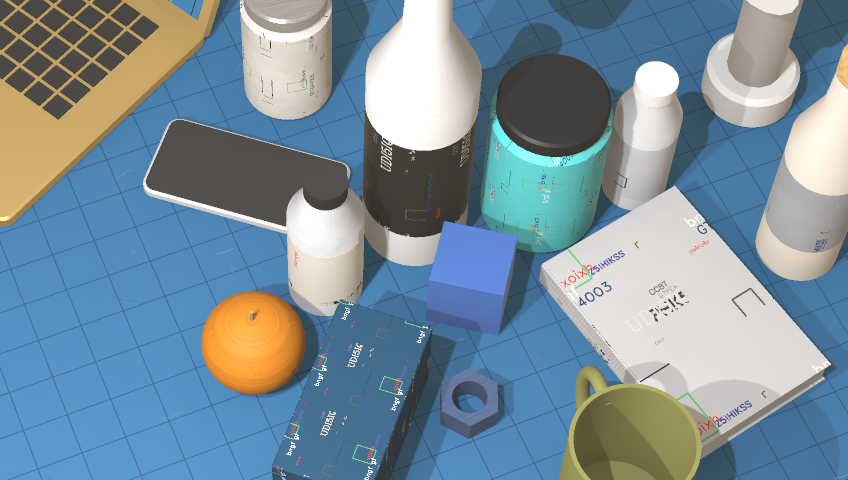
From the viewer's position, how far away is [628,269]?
4.935 ft

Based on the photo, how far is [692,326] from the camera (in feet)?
4.86

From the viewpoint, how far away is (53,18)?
1.61 metres

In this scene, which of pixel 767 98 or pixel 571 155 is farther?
pixel 767 98

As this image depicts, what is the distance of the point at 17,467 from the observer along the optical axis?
4.698 feet

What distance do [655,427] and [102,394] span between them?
38.1 cm

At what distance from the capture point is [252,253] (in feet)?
5.00

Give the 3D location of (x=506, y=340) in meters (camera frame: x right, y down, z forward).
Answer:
(0.058, 0.071, 1.497)

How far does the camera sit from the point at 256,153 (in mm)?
1560

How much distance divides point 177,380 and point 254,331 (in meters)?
0.09

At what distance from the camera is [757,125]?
159.3 cm

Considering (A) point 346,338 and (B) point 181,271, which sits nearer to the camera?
(A) point 346,338

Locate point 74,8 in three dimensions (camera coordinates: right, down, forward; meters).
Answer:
(-0.266, -0.176, 1.616)

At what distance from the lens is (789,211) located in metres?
1.47

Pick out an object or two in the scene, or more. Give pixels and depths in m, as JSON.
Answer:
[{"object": "block", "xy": [471, 278], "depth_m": 1.455}, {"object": "phone", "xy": [228, 173], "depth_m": 1.550}]

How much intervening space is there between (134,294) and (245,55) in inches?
7.57

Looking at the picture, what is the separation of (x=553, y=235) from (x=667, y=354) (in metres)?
0.12
